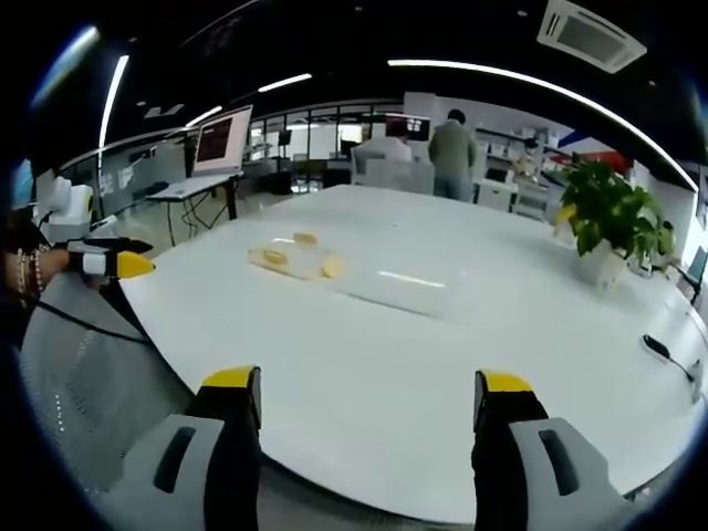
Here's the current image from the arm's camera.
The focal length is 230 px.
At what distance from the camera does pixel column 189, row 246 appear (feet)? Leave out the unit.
1.7
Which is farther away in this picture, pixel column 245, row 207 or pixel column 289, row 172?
pixel column 289, row 172
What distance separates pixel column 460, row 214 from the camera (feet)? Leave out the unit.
2.8
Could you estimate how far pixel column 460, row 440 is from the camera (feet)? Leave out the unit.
0.5
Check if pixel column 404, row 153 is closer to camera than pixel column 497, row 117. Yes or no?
Yes
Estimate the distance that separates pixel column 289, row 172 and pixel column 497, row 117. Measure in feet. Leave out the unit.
17.3
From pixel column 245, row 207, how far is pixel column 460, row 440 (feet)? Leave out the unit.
14.8
